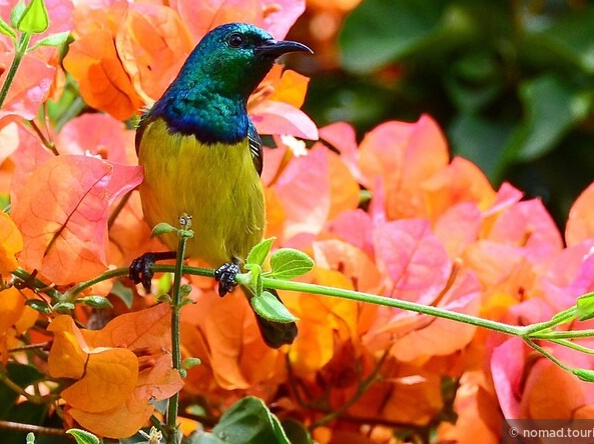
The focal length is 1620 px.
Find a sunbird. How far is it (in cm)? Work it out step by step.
Location: (211, 155)
Edge pixels: (220, 26), (220, 293)
Span in the image = 293 − 26 = 267 px
Real span ≈ 7.3 cm
Depth = focal length × real span ÷ span in the image = 1620 × 7.3 ÷ 267 = 44.3 cm
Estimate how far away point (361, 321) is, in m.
0.453
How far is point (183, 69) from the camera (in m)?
0.449
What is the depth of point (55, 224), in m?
0.398
